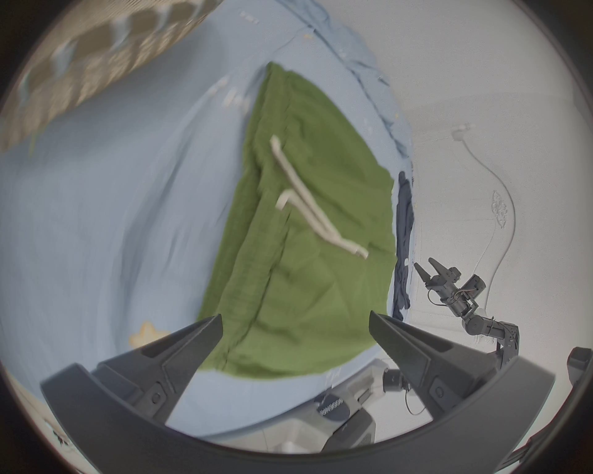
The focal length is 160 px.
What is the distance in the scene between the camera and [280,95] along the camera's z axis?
0.146 m

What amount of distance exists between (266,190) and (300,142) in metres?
0.077

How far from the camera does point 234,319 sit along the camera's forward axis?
10.7cm

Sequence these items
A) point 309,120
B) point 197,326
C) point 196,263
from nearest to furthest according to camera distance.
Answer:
1. point 197,326
2. point 196,263
3. point 309,120

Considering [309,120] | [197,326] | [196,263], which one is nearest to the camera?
[197,326]

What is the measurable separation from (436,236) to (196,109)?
112.8cm

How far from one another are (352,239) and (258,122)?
0.201 meters

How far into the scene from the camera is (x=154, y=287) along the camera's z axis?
3.65 inches

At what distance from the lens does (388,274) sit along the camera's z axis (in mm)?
424

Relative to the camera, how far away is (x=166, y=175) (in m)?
0.099

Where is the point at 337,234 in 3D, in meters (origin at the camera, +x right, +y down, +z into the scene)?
(0.054, -0.005, 0.209)

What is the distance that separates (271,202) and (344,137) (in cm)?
20.9

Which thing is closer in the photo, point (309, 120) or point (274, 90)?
point (274, 90)

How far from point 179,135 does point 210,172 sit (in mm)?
43

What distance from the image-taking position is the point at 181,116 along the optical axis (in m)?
0.099

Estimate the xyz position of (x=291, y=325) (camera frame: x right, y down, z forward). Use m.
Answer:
(-0.005, 0.084, 0.141)

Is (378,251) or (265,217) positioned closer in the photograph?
(265,217)

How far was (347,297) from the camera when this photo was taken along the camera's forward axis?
0.249m

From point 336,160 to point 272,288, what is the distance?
0.672 feet

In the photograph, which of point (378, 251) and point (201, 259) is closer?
point (201, 259)

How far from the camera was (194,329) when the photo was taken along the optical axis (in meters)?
0.064

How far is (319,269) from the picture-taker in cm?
16.6

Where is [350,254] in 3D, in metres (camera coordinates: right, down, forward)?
(0.087, 0.027, 0.250)
